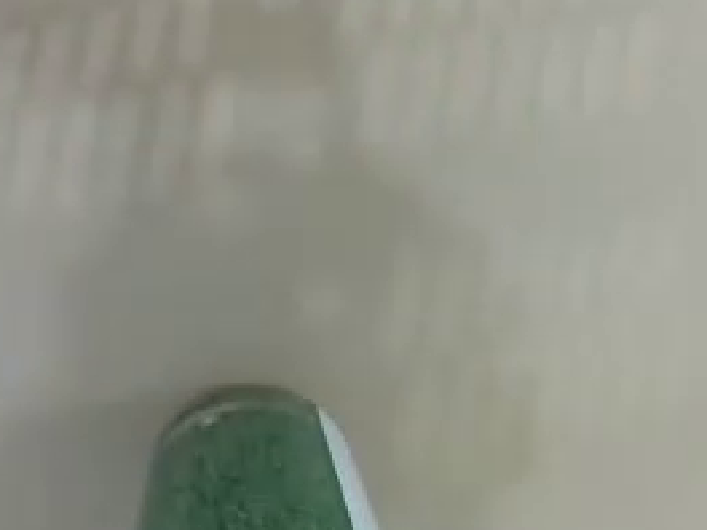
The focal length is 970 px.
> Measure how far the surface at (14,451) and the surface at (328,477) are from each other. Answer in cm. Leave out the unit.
9.5
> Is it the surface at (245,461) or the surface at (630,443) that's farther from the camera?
surface at (630,443)
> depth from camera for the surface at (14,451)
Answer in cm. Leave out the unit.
24.0
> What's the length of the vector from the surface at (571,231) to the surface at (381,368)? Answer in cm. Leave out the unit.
6.2
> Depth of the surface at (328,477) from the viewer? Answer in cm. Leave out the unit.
19.5
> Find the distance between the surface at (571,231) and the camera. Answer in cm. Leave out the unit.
25.3
